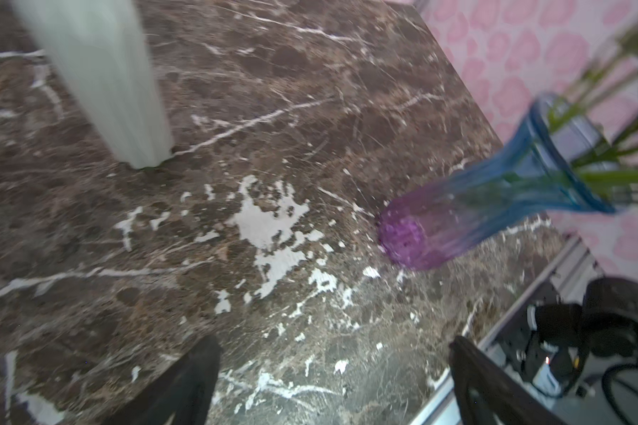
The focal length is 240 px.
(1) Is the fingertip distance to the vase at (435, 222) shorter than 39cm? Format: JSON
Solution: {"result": true}
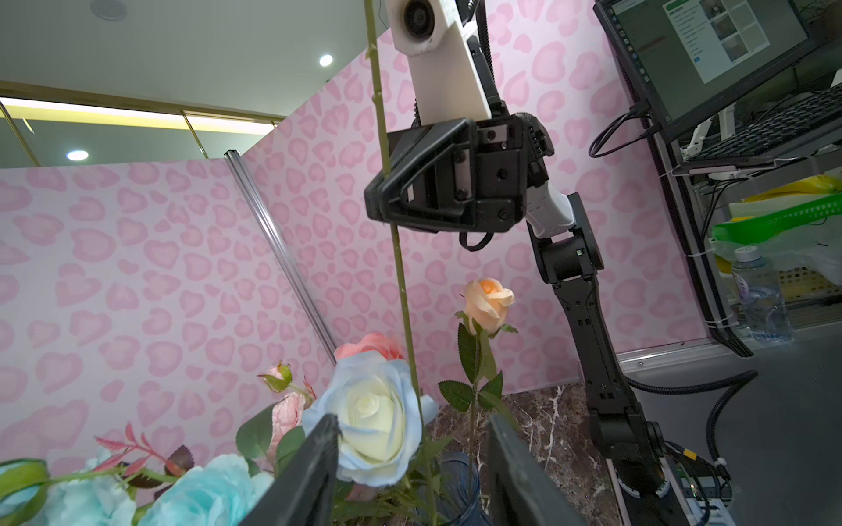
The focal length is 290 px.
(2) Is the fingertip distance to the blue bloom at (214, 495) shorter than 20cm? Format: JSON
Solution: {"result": true}
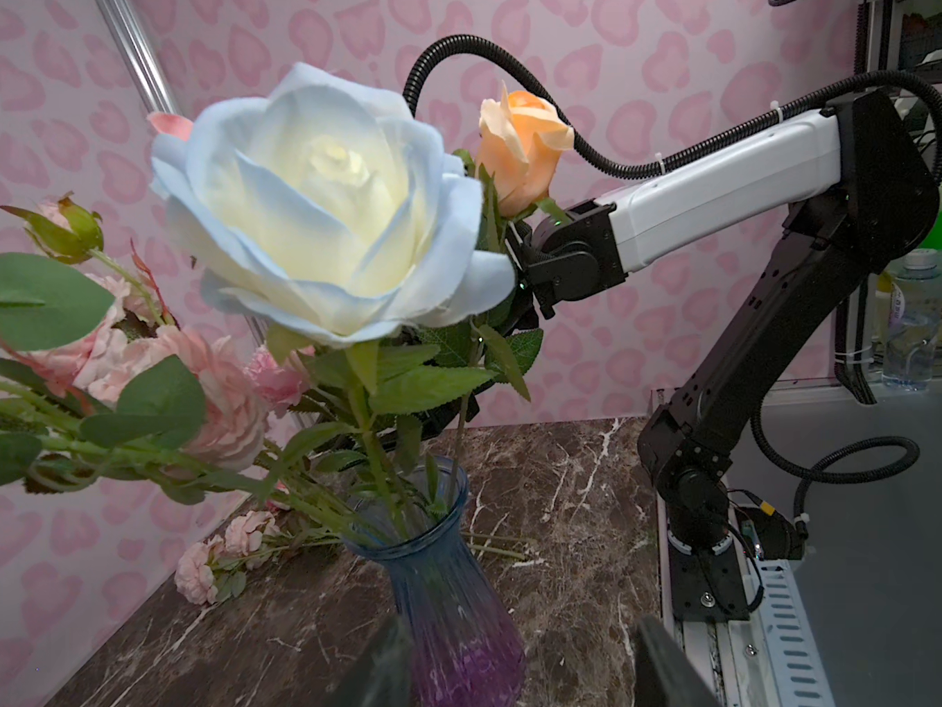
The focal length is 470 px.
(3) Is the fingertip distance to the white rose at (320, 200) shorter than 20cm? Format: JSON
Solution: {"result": true}
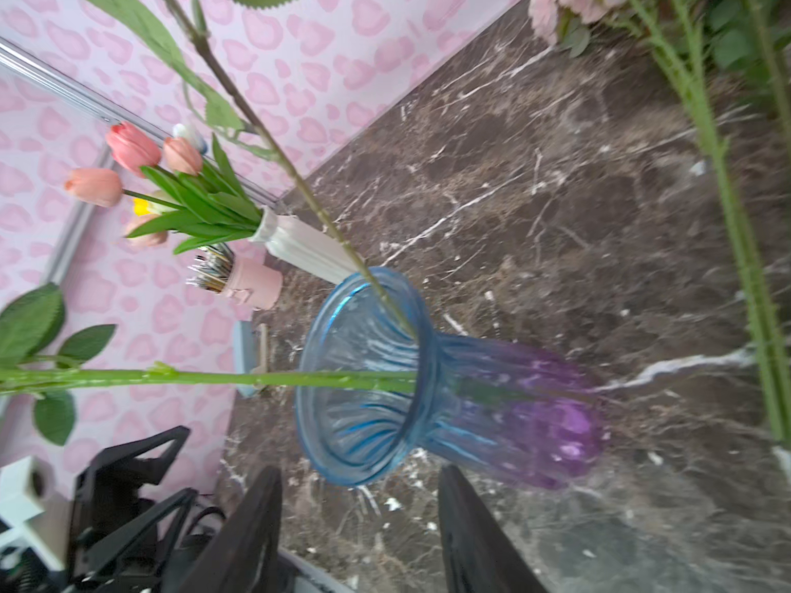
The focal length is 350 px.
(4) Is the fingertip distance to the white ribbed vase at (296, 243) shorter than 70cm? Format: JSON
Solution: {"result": true}
